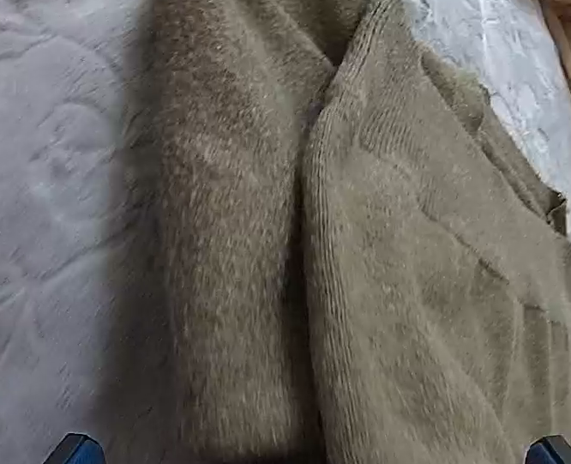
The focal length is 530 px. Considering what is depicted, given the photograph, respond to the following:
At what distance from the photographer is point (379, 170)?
7.26 inches

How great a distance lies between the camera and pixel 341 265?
134 millimetres

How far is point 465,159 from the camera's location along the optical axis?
250 mm

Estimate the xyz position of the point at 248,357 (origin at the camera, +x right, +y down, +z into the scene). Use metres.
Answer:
(-0.009, 0.028, 0.118)

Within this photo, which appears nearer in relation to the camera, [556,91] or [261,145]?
[261,145]

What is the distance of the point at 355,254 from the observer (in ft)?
0.478

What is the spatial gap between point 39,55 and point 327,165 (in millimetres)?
85

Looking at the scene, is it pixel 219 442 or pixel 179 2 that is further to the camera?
pixel 179 2

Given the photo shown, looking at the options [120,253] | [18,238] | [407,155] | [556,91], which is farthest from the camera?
[556,91]

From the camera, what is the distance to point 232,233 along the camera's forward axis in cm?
12.7

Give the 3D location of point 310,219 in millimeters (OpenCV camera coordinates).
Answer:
(7, -3, 140)

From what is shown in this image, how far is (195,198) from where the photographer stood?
126 millimetres

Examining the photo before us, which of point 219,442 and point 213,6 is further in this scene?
point 213,6

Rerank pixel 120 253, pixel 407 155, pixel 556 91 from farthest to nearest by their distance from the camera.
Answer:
1. pixel 556 91
2. pixel 407 155
3. pixel 120 253

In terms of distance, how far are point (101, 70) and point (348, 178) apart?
0.264 ft

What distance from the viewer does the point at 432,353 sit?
5.87 inches

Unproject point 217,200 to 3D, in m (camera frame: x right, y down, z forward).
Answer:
(-0.017, -0.008, 0.128)

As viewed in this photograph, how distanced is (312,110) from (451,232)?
8.8 centimetres

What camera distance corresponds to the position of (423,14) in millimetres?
255

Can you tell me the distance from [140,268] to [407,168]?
4.61 inches

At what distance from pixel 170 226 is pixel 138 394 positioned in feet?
0.139

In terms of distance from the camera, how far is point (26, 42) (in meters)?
0.110

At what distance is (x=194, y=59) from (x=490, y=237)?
180 mm
